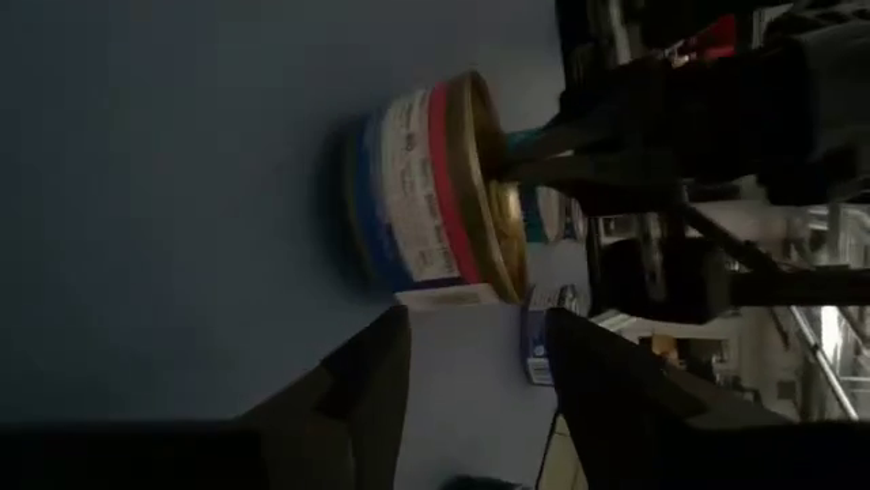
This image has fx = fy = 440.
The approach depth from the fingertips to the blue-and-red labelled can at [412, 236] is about 0.05 m.
